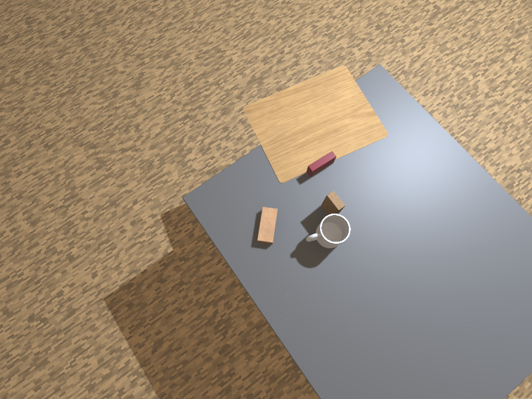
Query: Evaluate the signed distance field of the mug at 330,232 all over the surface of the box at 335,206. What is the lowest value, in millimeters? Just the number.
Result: 8
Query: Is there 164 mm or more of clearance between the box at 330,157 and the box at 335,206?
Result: no
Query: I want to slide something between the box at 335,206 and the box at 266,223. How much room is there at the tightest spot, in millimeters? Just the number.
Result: 122
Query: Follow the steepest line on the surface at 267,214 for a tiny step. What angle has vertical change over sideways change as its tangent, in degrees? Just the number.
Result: 0
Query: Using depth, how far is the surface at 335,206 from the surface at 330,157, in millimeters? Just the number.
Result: 159
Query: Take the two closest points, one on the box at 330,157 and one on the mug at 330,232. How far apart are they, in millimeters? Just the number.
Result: 133
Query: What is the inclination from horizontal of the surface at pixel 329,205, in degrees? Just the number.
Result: 89
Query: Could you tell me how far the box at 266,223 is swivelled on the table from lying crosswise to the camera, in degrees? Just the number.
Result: 81
